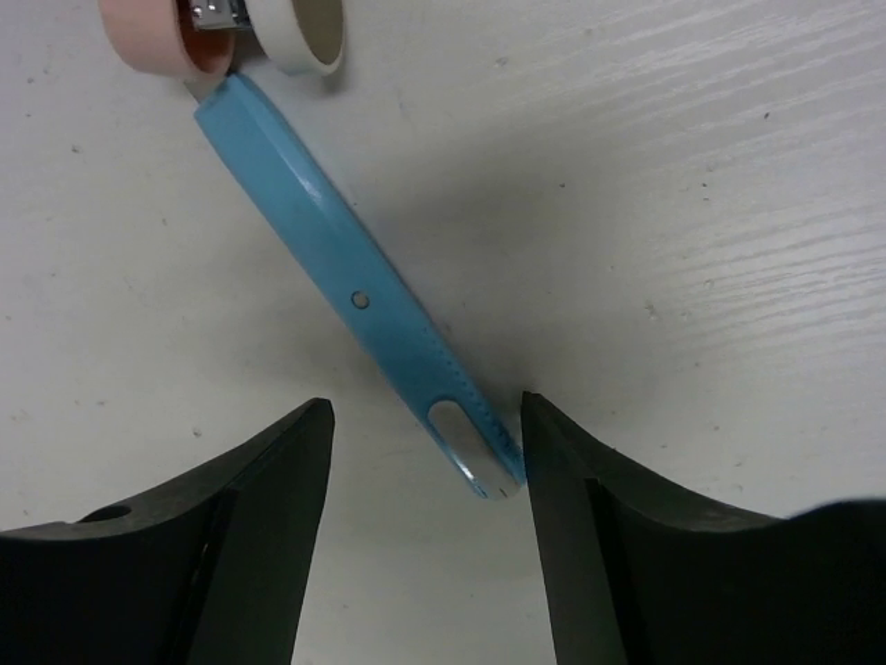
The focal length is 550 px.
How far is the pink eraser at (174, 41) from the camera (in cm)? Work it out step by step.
Actual size ~ 2.3 cm
Edge pixels: (110, 41), (234, 41)
Apparent size = 234 - 110 = 124 px
Depth = focal length * actual size / apparent size = 550 * 2.3 / 124 = 10.2 cm
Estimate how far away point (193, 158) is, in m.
0.136
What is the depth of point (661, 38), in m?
0.106
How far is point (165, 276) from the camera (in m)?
0.155
